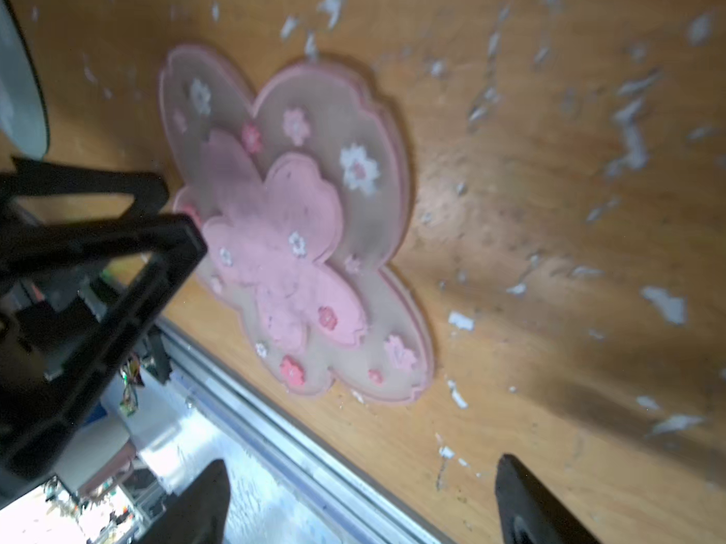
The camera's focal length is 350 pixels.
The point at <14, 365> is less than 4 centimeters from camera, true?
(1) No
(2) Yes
(1) No
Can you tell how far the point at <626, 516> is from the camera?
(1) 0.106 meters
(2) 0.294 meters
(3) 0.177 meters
(1) 0.106 meters
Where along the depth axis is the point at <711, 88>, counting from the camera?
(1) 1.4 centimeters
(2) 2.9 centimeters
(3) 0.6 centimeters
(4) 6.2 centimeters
(4) 6.2 centimeters
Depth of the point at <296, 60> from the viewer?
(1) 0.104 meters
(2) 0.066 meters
(1) 0.104 meters
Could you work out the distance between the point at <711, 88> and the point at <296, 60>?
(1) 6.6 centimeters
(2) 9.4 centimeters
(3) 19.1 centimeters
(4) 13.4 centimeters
(2) 9.4 centimeters
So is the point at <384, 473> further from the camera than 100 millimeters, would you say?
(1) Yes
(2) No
(1) Yes
